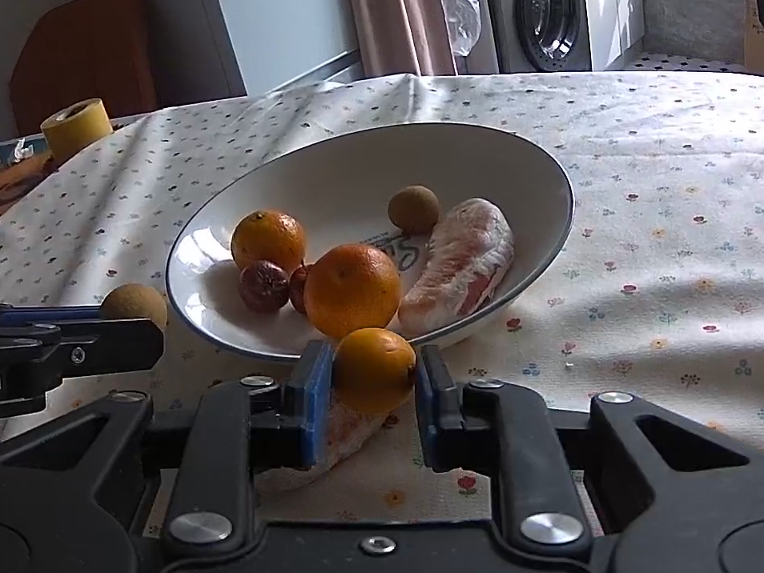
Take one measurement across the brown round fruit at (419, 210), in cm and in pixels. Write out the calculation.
True size ≈ 2.9 cm
Edge pixels: (388, 210), (440, 210)
Size in pixels = 440 − 388 = 52 px
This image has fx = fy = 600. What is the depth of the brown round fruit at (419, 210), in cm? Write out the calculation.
Distance from the camera = focal length × true size / size in pixels = 600 × 2.9 / 52 = 33.5 cm
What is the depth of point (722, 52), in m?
2.331
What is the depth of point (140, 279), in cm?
36.7
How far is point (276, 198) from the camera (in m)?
0.368
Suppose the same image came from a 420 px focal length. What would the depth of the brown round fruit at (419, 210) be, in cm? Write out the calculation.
Distance from the camera = focal length × true size / size in pixels = 420 × 2.9 / 52 = 23.4 cm
